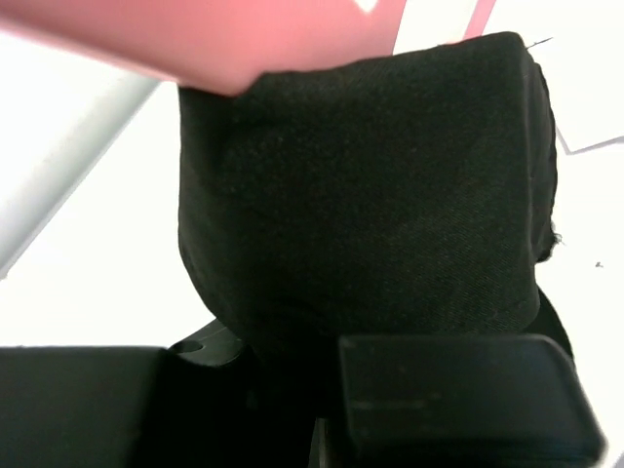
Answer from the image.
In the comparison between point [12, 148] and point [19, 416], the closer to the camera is point [19, 416].
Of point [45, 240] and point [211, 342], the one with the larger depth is point [45, 240].
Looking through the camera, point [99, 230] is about 51.3 cm away.
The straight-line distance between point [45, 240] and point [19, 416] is 60.4 cm.
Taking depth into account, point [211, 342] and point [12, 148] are 54.9 cm apart.
